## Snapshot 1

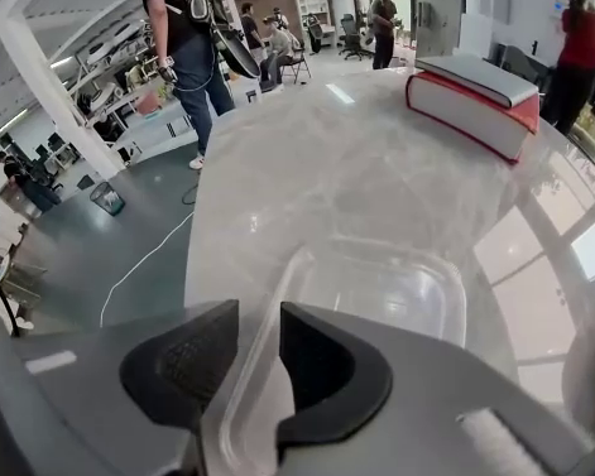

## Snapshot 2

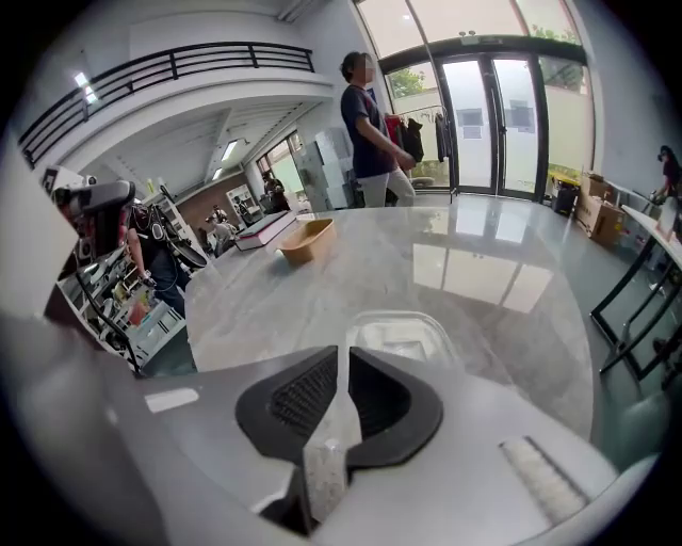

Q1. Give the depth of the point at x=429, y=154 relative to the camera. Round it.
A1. ~234 centimetres

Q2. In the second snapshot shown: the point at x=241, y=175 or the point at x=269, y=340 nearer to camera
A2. the point at x=269, y=340

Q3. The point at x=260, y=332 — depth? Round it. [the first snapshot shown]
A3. ~12 centimetres

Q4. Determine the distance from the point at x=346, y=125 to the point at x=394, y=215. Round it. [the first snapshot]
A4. ~14 centimetres

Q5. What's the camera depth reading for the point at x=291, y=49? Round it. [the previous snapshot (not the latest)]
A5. ~234 centimetres

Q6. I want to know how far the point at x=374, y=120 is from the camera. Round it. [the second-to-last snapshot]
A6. ~22 centimetres

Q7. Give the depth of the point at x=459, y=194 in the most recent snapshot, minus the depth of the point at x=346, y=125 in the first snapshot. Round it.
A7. 217 centimetres

